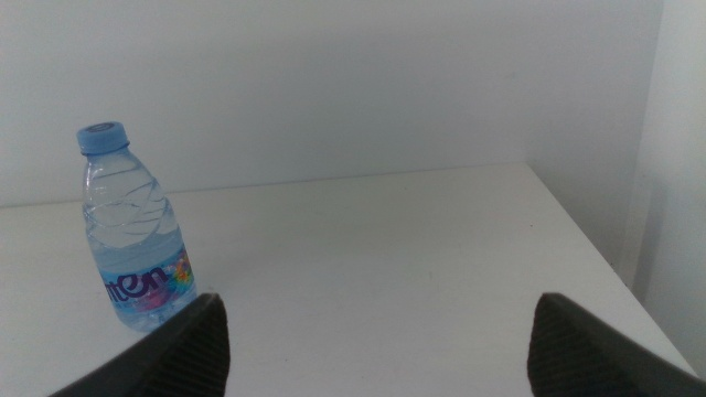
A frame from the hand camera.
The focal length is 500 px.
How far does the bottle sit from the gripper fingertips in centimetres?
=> 29.7 cm.
